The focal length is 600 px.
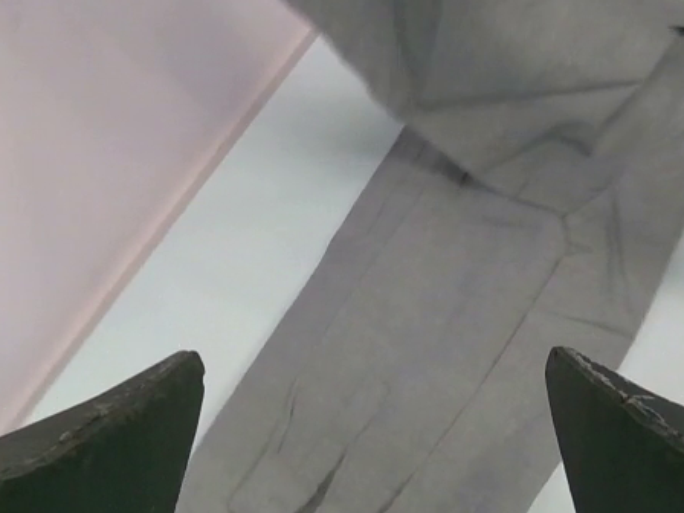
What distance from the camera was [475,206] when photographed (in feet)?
1.654

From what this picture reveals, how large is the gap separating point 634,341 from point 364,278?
221 millimetres

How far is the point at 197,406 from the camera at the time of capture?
14.5 centimetres

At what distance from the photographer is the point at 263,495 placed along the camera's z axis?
0.445 meters

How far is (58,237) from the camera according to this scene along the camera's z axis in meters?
0.583

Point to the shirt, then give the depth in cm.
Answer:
(452, 303), 46.9 cm

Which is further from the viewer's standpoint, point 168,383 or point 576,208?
point 576,208

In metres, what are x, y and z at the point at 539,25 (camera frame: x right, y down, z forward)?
(0.153, -0.180, 0.461)

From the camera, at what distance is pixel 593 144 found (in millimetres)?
482

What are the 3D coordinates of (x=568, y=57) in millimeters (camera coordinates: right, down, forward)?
(185, -163, 481)

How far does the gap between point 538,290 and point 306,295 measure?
0.201m

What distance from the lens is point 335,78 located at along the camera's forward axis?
0.669 meters

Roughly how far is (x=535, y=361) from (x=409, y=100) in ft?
0.765

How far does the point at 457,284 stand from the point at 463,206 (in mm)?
75

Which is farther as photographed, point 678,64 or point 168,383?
point 678,64

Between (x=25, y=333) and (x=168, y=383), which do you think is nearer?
(x=168, y=383)

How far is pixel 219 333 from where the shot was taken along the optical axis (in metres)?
0.557

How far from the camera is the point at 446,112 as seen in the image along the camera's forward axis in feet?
1.636
